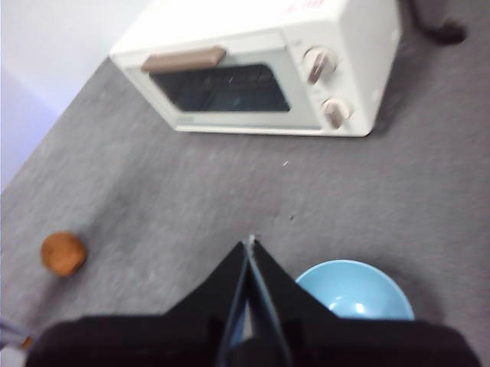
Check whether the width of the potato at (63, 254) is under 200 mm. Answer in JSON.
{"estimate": true}
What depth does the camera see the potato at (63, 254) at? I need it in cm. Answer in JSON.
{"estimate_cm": 54.4}
